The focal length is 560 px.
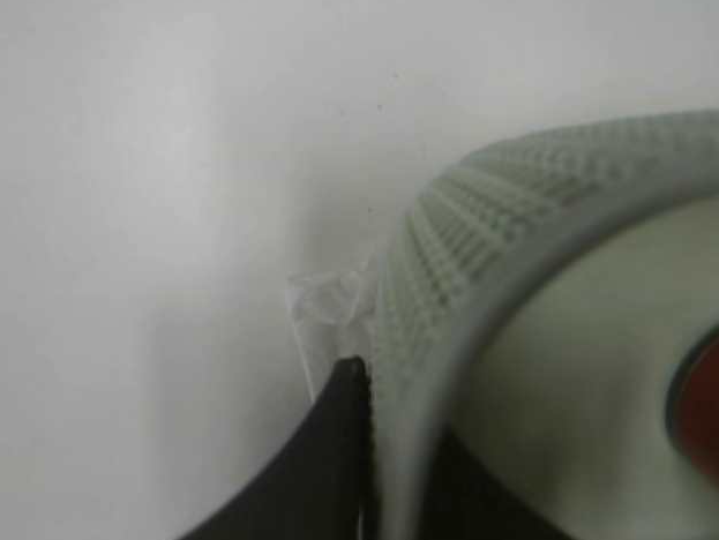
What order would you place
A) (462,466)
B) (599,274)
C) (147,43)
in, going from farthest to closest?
(147,43) > (599,274) > (462,466)

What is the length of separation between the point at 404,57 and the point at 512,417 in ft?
0.389

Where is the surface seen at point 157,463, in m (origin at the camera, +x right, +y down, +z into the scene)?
(-0.071, 0.068, 0.202)

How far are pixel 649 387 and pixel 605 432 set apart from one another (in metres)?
0.018

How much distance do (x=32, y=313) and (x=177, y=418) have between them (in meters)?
0.058

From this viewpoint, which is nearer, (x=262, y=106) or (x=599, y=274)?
(x=599, y=274)

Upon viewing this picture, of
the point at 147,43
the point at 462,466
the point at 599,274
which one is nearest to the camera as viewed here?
the point at 462,466

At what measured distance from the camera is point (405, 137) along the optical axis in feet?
0.631

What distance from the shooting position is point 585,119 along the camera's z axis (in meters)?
0.199

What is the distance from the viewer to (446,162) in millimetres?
196

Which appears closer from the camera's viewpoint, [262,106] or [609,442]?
[609,442]

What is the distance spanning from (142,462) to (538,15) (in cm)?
20.5

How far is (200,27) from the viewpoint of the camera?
0.178 metres

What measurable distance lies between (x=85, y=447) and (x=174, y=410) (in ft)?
0.104

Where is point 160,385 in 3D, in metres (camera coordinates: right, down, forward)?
(-0.068, 0.040, 0.197)

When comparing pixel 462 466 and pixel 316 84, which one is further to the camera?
pixel 316 84

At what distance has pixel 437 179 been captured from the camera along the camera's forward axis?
19.3 centimetres

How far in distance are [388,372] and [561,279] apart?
0.063 metres

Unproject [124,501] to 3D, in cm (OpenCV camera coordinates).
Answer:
(-8.2, 8.1, 20.3)

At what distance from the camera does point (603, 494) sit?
0.164 meters

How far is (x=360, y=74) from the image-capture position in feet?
0.613

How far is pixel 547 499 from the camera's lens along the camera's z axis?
16.1 centimetres

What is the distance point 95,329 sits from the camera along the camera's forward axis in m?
0.191
